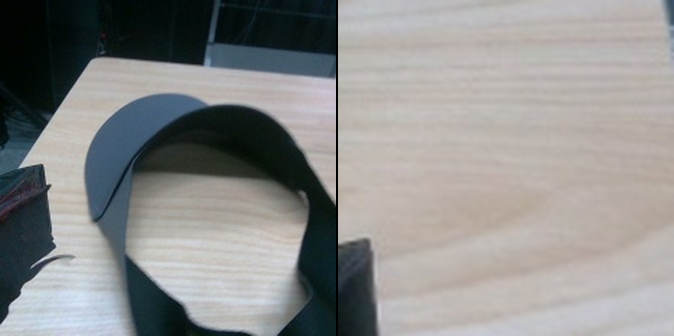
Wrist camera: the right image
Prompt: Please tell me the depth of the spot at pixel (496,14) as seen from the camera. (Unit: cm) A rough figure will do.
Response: 25 cm

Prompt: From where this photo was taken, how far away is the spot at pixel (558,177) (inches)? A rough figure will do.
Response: 7 in

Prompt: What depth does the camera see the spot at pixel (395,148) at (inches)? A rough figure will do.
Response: 8 in

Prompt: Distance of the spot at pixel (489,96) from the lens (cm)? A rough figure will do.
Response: 21 cm

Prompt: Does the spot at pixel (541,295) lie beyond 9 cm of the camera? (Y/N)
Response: Y

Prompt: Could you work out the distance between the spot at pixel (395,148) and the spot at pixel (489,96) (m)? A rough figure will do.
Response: 0.03 m

